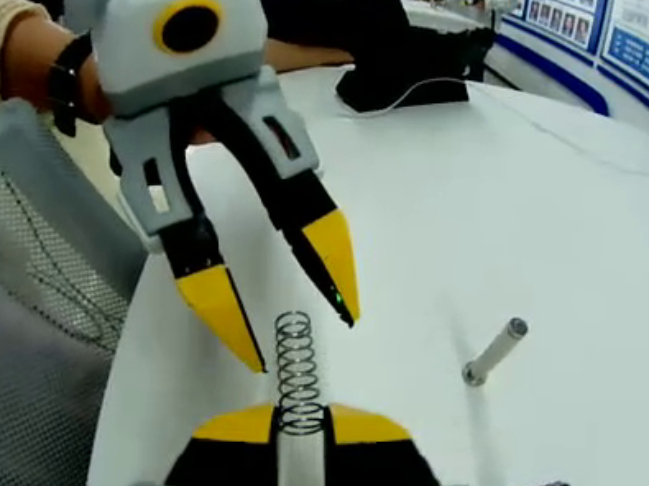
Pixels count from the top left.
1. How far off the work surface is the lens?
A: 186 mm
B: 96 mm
A
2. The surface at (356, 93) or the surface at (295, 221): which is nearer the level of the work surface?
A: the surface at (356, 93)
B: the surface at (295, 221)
A
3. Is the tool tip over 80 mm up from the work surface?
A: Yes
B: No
B
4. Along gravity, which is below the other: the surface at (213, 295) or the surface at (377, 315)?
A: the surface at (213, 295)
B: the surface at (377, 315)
B
